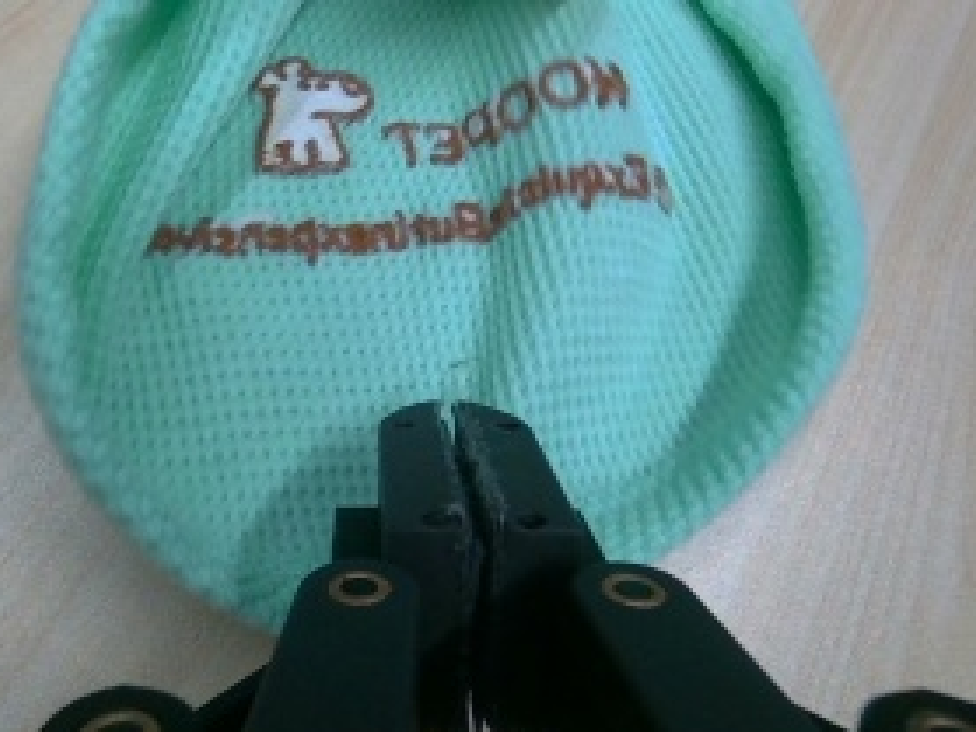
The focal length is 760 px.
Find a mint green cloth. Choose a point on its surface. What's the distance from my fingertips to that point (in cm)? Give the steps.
Where the fingertips would meet: pixel (446, 470), depth ~ 11.4 cm
Mint green cloth: pixel (393, 201), depth ~ 11.0 cm
Ahead = object depth - fingertip depth = 11.0 - 11.4 = -0.4 cm
Right of the fingertips ~ -0.8 cm
Down from the fingertips ~ -3.9 cm
Total distance = sqrt(ahead**2 + right**2 + down**2) = sqrt((-0.4)**2 + (-0.8)**2 + (-3.9)**2) = 4.0 cm
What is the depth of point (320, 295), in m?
0.102
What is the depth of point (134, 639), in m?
0.103
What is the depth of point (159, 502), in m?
0.094
